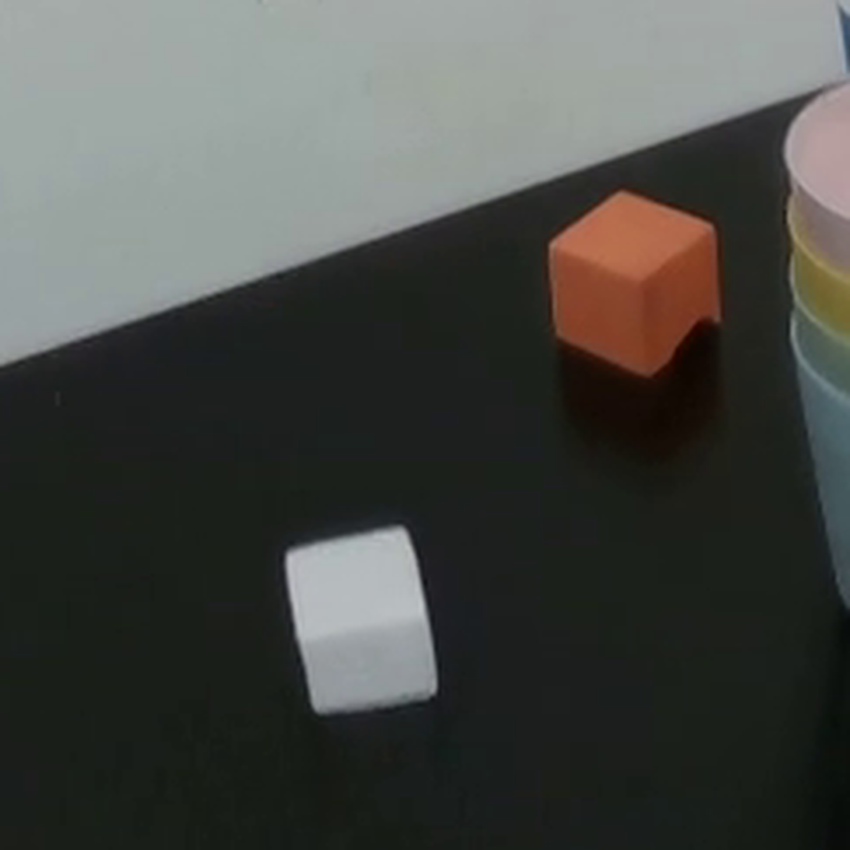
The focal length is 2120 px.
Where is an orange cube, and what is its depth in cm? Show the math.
Pixel: (638, 264)
Edges: (634, 197), (634, 372)
Span in the image = 372 - 197 = 175 px
True span ≈ 5.6 cm
Depth = focal length * true span / span in the image = 2120 * 5.6 / 175 = 67.8 cm
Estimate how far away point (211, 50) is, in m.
0.697
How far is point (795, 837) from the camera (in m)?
0.495
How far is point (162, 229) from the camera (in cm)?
72.1
